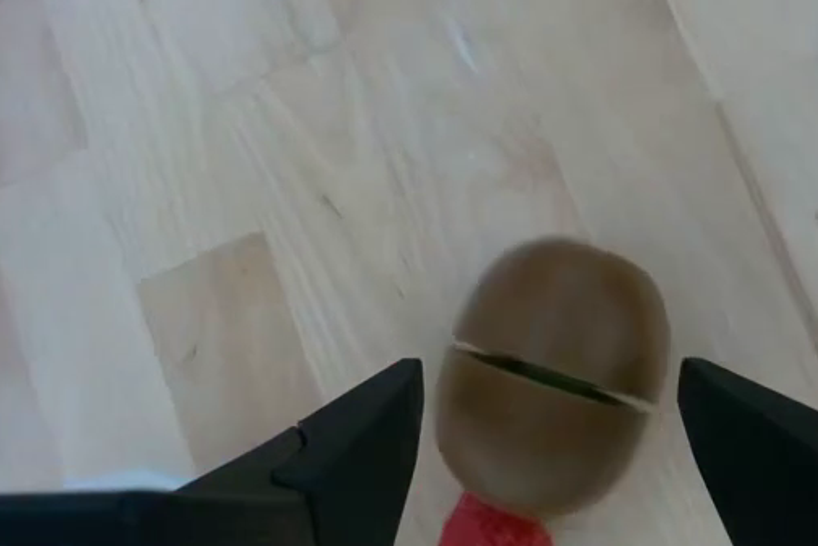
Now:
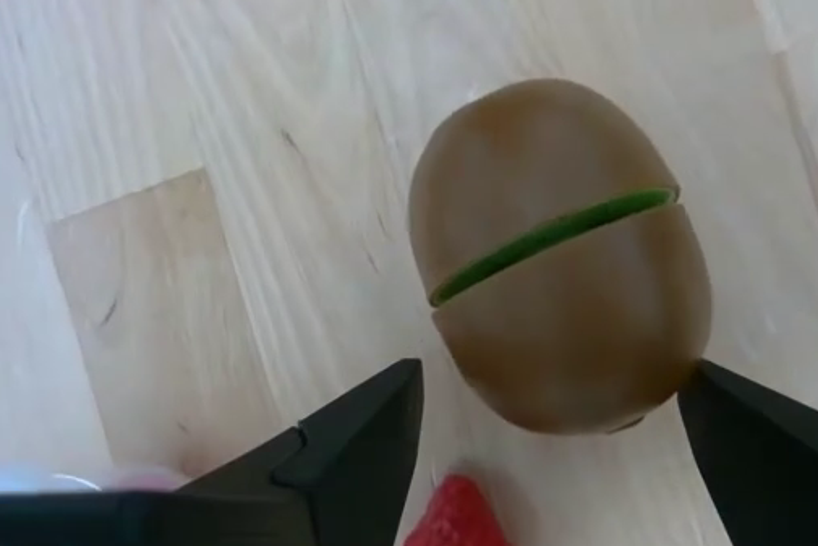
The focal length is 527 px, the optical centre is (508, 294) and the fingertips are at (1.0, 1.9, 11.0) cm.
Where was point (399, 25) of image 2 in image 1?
[410, 106]
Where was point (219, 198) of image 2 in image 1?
[274, 253]
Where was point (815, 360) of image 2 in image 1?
[773, 349]
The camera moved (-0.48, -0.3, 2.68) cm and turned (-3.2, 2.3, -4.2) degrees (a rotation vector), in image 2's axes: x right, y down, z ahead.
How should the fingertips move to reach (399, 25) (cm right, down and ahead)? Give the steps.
Same point in image 1: (410, 106)
Lens distortion: small
With the camera's turn undone = (410, 106) rotated by (3.2, -2.3, 4.2) degrees = (401, 63)
Disparity in y = 63 − 25 = 38 px
Pixels from centre = 63 − 294 = -231 px
Depth = (focal length × move down − pixels from centre × move ahead) / disparity = (527 × (-0.3) − (-231) × 2.68) / 38 = (-158.1 − (-619.08)) / 38 = 460.98 / 38 = 12.1 cm
Right of the camera = (x − centre x) × depth / focal length = (399 − 508) × 12.1 / 527 = -2.5 cm
Down from the camera = (y − centre y) × depth / focal length = (25 − 294) × 12.1 / 527 = -6.2 cm
From the fingertips = (right, down, depth) − fingertips = (-2.5, -6.2, 12.1) − (1.0, 1.9, 11.0) = (-3.5, -8.1, 1.1) cm
Between the fingers? no
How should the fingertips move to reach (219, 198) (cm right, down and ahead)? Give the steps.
Same point in image 1: (274, 253)
Lens distortion: small
With the camera's turn undone = (274, 253) rotated by (3.2, -2.3, 4.2) degrees = (251, 204)
Disparity in x = 251 − 219 = 32 px
Pixels from centre = 251 − 508 = -257 px
Depth = (focal length × move right − pixels from centre × move ahead) / disparity = (527 × (-0.48) − (-257) × 2.68) / 32 = (-252.96 − (-688.76)) / 32 = 435.8 / 32 = 13.6 cm
Right of the camera = (x − centre x) × depth / focal length = (219 − 508) × 13.6 / 527 = -7.5 cm
Down from the camera = (y − centre y) × depth / focal length = (198 − 294) × 13.6 / 527 = -2.5 cm
From the fingertips = (right, down, depth) − fingertips = (-7.5, -2.5, 13.6) − (1.0, 1.9, 11.0) = (-8.5, -4.4, 2.6) cm
Between the fingers? no
